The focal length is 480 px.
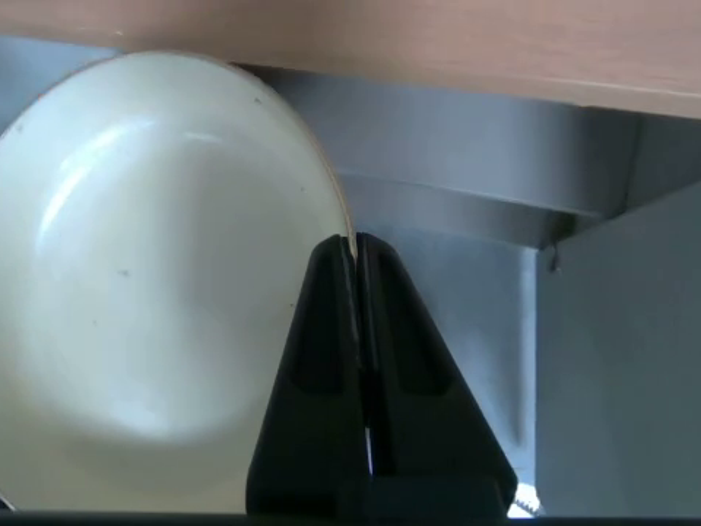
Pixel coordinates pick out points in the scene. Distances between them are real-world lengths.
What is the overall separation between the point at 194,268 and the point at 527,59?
0.458 feet

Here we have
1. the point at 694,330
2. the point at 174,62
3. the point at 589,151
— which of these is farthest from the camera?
the point at 589,151

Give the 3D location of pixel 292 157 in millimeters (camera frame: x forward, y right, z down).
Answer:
(146, -18, -32)

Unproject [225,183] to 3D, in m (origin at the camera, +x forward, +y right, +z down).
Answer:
(0.158, -0.042, -0.027)

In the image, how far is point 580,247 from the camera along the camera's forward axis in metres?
0.580

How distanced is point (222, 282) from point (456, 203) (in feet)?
2.499

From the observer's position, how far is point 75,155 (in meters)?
0.161

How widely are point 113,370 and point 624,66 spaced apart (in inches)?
8.13

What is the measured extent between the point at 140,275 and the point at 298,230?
0.203 ft

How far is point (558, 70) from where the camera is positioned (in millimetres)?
173

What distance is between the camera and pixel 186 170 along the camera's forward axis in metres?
0.160

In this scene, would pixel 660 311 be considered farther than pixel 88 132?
Yes

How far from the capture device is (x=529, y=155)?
0.525m

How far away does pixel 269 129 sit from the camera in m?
0.145

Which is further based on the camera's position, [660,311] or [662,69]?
[660,311]

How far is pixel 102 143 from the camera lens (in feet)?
0.526

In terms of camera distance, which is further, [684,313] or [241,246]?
[684,313]

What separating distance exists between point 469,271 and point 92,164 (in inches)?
31.21

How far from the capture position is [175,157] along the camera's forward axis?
0.160 meters

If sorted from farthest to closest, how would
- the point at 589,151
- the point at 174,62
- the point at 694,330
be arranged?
1. the point at 589,151
2. the point at 694,330
3. the point at 174,62

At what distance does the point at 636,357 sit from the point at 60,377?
17.17 inches

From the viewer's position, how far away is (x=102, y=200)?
0.544 ft

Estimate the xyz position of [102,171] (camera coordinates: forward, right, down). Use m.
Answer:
(0.164, -0.088, -0.032)
